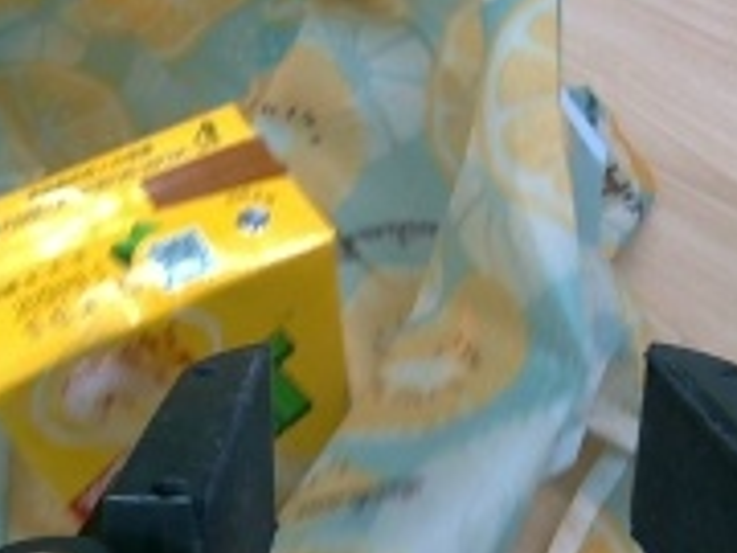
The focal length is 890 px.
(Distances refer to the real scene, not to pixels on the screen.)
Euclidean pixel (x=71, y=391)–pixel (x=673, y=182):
230 mm
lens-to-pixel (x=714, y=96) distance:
335 mm
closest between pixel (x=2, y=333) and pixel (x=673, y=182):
Pixel (x=2, y=333)
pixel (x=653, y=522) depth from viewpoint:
93 mm
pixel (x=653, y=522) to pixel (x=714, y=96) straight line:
277 mm
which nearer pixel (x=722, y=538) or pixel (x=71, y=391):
Pixel (x=722, y=538)
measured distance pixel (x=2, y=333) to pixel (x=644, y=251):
211 mm
